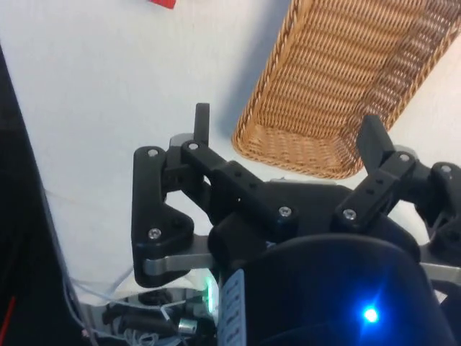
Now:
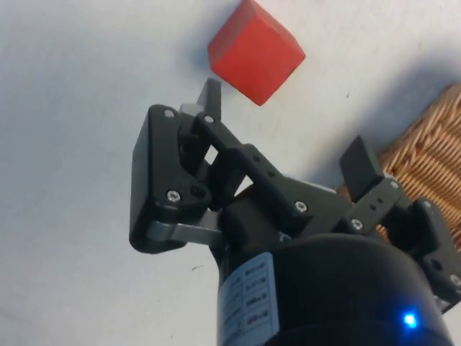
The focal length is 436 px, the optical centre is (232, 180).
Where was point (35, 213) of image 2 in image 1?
[68, 128]
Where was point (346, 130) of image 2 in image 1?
[259, 13]
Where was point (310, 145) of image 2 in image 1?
[237, 32]
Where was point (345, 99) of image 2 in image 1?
out of view
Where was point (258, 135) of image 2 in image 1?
[195, 34]
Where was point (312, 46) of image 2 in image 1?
out of view
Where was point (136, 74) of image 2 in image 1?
[94, 11]
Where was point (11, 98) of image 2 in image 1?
[24, 49]
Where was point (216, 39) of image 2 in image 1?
out of view
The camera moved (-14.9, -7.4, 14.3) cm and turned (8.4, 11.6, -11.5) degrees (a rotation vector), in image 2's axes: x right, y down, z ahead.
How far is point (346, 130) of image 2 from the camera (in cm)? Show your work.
In image 1: (259, 13)
Lens distortion: small
With the camera's turn undone = (259, 13) rotated by (-8.4, -11.6, 11.5) degrees = (197, 82)
Shift in x = 197 - 346 = -149 px
Pixels from centre = 197 - 232 = -35 px
Depth = (focal length · move right - pixels from centre · move ahead) / shift = (436 · (-14.9) - (-35) · 14.3) / (-149) = (-6496.4 - (-500.5)) / (-149) = -5995.9 / (-149) = 40.2 cm
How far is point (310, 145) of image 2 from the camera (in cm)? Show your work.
In image 1: (237, 32)
Lens distortion: small
With the camera's turn undone = (237, 32) rotated by (-8.4, -11.6, 11.5) degrees = (172, 94)
Shift in x = 172 - 310 = -138 px
Pixels from centre = 172 - 232 = -60 px
Depth = (focal length · move right - pixels from centre · move ahead) / shift = (436 · (-14.9) - (-60) · 14.3) / (-138) = (-6496.4 - (-858)) / (-138) = -5638.4 / (-138) = 40.9 cm
